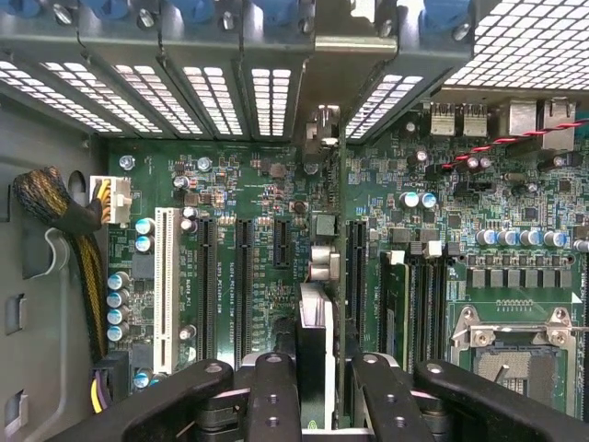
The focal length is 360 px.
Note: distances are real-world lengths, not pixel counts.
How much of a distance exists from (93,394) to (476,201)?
8.82 inches

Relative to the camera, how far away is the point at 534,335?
8.22 inches

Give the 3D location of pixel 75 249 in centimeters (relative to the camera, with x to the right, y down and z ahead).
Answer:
(-10.5, 1.1, 17.3)

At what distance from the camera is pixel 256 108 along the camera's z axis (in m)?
0.143

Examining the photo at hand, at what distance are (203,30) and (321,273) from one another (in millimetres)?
98

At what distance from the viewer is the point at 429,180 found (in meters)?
0.206

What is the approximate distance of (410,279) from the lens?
0.201 m

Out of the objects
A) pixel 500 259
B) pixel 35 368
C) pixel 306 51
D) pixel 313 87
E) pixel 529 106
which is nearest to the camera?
pixel 306 51

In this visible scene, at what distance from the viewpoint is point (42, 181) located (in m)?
0.130

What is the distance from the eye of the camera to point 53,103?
0.456 feet

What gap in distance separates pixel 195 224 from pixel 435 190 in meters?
0.137

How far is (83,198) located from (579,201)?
0.917 feet

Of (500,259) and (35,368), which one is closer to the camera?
(35,368)

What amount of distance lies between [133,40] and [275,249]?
12.8cm

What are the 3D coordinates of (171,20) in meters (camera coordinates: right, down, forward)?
(-0.031, -0.052, 0.090)

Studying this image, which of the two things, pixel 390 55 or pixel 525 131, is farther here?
pixel 525 131

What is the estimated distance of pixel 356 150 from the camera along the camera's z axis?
20.5cm

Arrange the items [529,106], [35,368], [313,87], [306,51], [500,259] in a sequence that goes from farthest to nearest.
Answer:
1. [500,259]
2. [529,106]
3. [35,368]
4. [313,87]
5. [306,51]

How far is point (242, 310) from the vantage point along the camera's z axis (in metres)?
0.201

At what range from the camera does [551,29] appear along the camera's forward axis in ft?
0.395

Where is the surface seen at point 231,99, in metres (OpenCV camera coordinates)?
(-0.023, -0.046, 0.133)

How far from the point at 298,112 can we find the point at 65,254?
0.385 ft

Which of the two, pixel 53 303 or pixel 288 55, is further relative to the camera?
pixel 53 303
